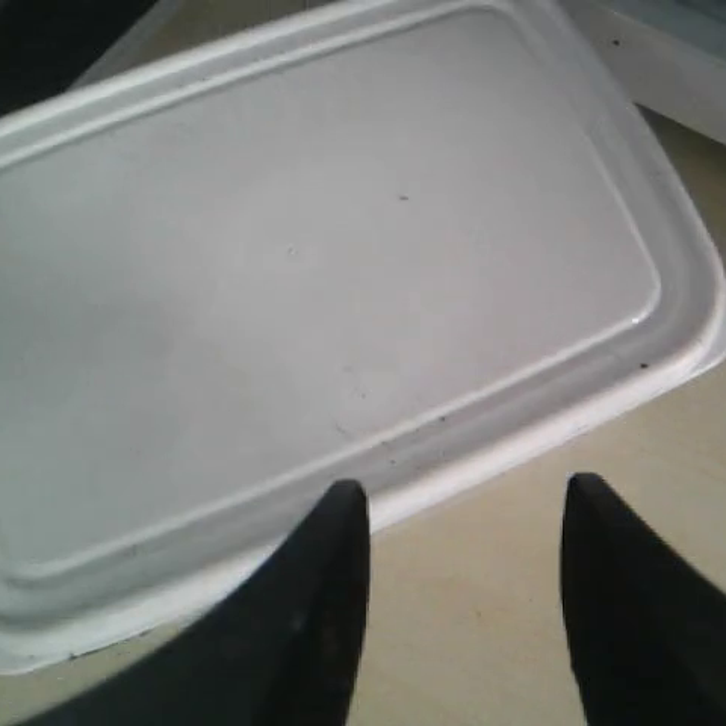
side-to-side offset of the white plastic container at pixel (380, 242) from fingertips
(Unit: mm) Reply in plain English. The left/right gap between the gripper fingers and the white plastic container at pixel (380, 242) measures 20 mm left.
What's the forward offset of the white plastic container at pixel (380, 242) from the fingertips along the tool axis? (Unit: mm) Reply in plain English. The along-axis distance from the fingertips to the white plastic container at pixel (380, 242) works out to 84 mm.
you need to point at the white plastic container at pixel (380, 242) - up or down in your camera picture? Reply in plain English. To face the white plastic container at pixel (380, 242) head-on, the arm should shift in its camera frame up.
